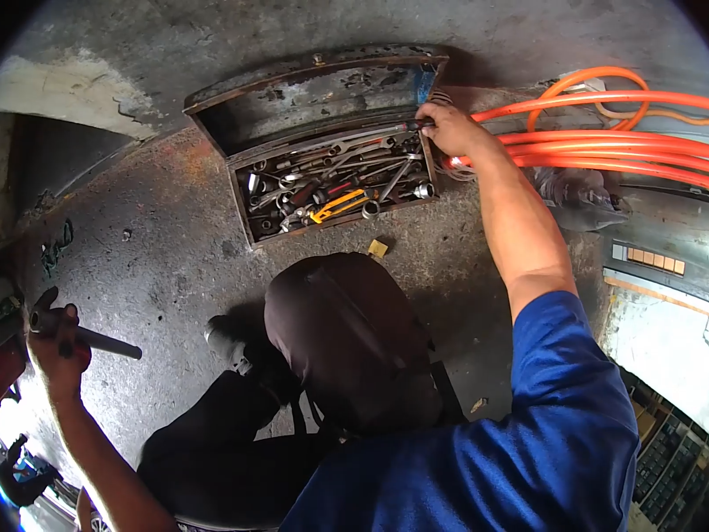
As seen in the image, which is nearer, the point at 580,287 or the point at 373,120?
the point at 373,120

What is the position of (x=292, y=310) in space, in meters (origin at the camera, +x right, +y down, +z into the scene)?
(-0.071, 0.050, 0.304)

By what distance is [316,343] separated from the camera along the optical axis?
0.999ft

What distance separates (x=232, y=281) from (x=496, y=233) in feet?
1.783

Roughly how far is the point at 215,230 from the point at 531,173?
844mm

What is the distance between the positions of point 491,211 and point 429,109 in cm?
20.1

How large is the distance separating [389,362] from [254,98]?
0.459m

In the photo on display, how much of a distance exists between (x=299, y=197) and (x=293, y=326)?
0.264 m

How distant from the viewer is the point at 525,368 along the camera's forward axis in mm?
207

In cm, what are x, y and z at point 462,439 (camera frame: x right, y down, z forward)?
(10.0, 16.1, 20.2)

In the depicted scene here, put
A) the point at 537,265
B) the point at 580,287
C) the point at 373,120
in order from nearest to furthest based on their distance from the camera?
the point at 537,265 < the point at 373,120 < the point at 580,287

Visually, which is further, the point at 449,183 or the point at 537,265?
the point at 449,183

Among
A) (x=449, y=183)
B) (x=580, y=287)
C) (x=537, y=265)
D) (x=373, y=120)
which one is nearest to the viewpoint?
(x=537, y=265)

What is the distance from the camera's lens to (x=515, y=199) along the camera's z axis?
0.292 meters

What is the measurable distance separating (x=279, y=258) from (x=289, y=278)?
0.929ft

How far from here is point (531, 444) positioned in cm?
13.6

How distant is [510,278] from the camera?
0.298m

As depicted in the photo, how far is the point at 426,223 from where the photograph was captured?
2.053ft

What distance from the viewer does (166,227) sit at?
52.3cm

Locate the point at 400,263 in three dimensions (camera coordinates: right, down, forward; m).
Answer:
(0.107, -0.007, 0.637)

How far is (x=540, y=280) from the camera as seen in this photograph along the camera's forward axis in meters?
0.261

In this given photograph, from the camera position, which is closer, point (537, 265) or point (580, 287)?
point (537, 265)

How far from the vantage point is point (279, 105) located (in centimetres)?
41.1
